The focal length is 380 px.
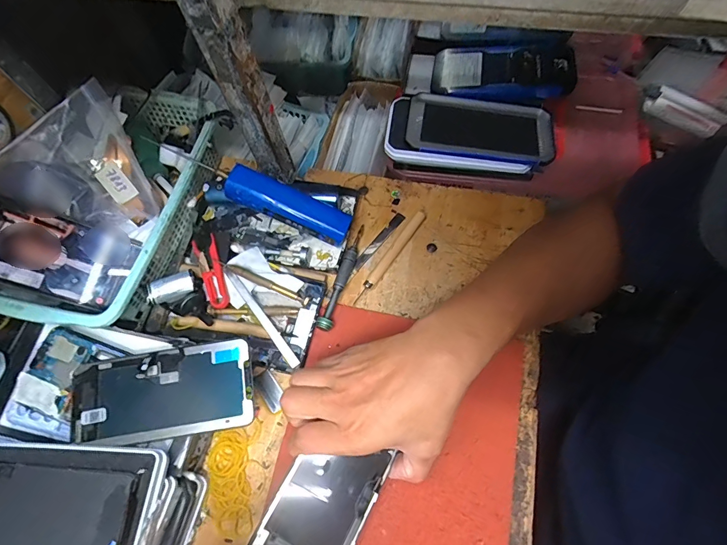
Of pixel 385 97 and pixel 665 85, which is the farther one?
pixel 385 97

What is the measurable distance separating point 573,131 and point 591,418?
1.165ft

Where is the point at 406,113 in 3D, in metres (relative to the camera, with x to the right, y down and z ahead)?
(0.055, -0.203, 0.487)

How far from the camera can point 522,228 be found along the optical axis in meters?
0.412

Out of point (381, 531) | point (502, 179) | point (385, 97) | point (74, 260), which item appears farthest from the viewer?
point (385, 97)

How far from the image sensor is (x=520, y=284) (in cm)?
31.0

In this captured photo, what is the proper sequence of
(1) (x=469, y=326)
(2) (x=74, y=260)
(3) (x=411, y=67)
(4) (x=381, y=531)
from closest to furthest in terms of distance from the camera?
(1) (x=469, y=326) → (4) (x=381, y=531) → (2) (x=74, y=260) → (3) (x=411, y=67)

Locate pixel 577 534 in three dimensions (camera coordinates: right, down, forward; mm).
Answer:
(198, 243, 354)

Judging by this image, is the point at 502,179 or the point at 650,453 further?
the point at 502,179

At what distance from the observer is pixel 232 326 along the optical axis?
390 mm

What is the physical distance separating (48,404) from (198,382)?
131 millimetres

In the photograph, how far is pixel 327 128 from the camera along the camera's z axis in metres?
0.610

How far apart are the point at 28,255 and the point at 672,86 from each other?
2.386 ft

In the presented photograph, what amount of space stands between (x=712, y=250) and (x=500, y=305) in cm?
13.6

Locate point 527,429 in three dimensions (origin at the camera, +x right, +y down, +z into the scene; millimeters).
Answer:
(147, 141, 343)

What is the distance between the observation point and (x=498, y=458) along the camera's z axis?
1.093 feet

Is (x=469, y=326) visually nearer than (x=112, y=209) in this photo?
Yes

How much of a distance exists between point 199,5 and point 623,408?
460mm

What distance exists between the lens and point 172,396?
325 mm

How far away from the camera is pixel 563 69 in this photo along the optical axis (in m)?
0.459

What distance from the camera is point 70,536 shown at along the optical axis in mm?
280

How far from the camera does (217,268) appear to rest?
403 mm

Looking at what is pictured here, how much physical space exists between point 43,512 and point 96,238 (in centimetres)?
22.8
